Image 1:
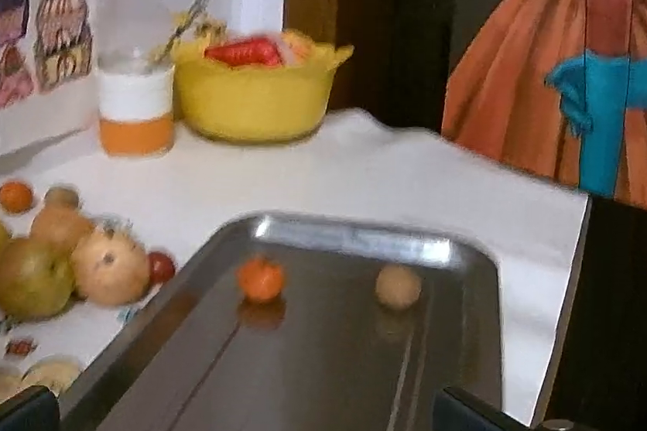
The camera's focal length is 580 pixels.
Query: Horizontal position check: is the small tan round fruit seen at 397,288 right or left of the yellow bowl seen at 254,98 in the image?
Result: right
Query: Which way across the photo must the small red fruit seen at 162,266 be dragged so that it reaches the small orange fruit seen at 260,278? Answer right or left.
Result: right
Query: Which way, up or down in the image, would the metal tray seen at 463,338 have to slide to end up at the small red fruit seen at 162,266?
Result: up
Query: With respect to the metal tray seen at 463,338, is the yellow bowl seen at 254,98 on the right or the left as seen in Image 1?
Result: left
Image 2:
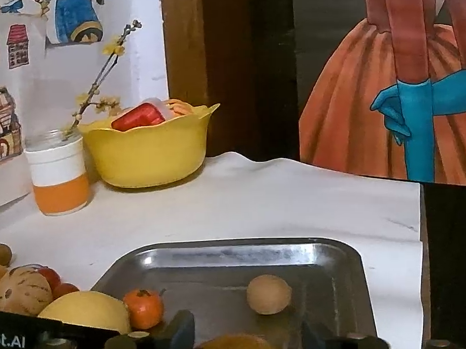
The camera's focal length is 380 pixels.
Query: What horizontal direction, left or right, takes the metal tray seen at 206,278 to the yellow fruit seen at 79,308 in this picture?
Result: left
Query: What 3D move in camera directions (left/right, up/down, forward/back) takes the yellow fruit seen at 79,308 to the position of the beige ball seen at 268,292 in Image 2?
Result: right: 10.4cm, up: 0.2cm and forward: 5.8cm
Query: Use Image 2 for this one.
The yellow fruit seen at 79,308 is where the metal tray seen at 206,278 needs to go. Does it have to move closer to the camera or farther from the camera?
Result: closer
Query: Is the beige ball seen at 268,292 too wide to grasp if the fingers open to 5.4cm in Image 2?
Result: no
